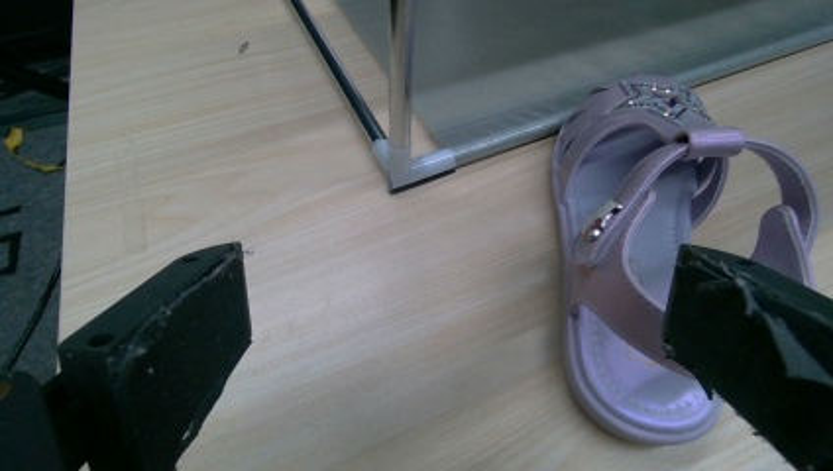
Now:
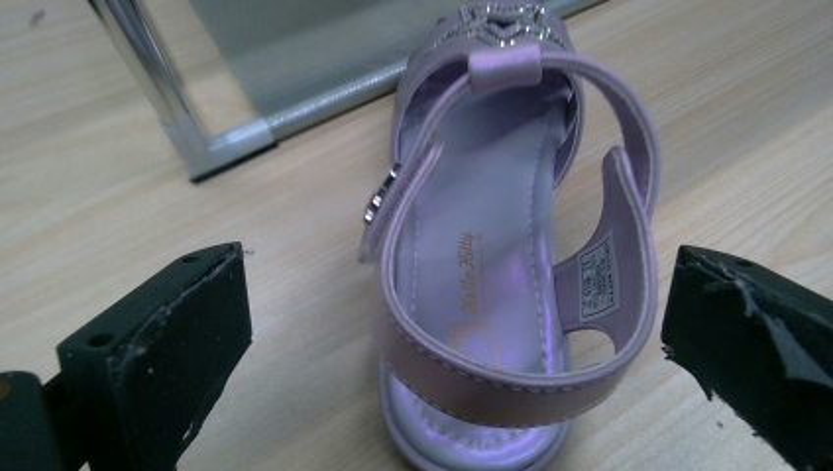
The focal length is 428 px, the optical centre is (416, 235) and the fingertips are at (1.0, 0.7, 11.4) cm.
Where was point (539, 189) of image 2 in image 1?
[679, 229]
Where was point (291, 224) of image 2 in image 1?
[473, 234]
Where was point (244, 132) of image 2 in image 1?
[437, 157]
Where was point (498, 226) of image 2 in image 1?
[650, 255]
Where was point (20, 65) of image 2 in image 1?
[237, 84]
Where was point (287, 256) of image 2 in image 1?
[473, 259]
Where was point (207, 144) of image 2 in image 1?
[410, 163]
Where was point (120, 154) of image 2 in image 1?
[328, 163]
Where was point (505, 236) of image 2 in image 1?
[657, 263]
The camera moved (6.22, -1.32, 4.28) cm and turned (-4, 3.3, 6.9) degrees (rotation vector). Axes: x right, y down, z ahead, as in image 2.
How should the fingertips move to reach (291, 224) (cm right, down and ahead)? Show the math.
In image 1: (473, 234)
Lens distortion: small
With the camera's turn undone = (473, 234) rotated by (4, -3.3, -6.9) degrees = (446, 199)
Disparity in x = 446 − 291 = 155 px
Pixels from centre = 446 − 416 = 30 px
Depth = (focal length × move right − pixels from centre × move ahead) ÷ disparity = (428 × 6.22 − 30 × 4.28) ÷ 155 = (2662.16 − 128.4) ÷ 155 = 2533.76 ÷ 155 = 16.3 cm
Right of the camera = (x − centre x) × depth ÷ focal length = (291 − 416) × 16.3 ÷ 428 = -4.8 cm
Down from the camera = (y − centre y) × depth ÷ focal length = (224 − 235) × 16.3 ÷ 428 = -0.4 cm
From the fingertips = (right, down, depth) − fingertips = (-4.8, -0.4, 16.3) − (1.0, 0.7, 11.4) = (-5.8, -1.1, 4.9) cm
Would closing now pinch that exact spot? no
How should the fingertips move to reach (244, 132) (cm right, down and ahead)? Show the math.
In image 1: (437, 157)
Lens distortion: small
With the camera's turn undone = (437, 157) rotated by (4, -3.3, -6.9) degrees = (401, 125)
Disparity in x = 401 − 244 = 157 px
Pixels from centre = 401 − 416 = -15 px
Depth = (focal length × move right − pixels from centre × move ahead) ÷ disparity = (428 × 6.22 − (-15) × 4.28) ÷ 157 = (2662.16 − (-64.2)) ÷ 157 = 2726.36 ÷ 157 = 17.4 cm
Right of the camera = (x − centre x) × depth ÷ focal length = (244 − 416) × 17.4 ÷ 428 = -7.0 cm
Down from the camera = (y − centre y) × depth ÷ focal length = (132 − 235) × 17.4 ÷ 428 = -4.2 cm
From the fingertips = (right, down, depth) − fingertips = (-7.0, -4.2, 17.4) − (1.0, 0.7, 11.4) = (-8.0, -4.9, 6.0) cm
Would closing now pinch that exact spot? no
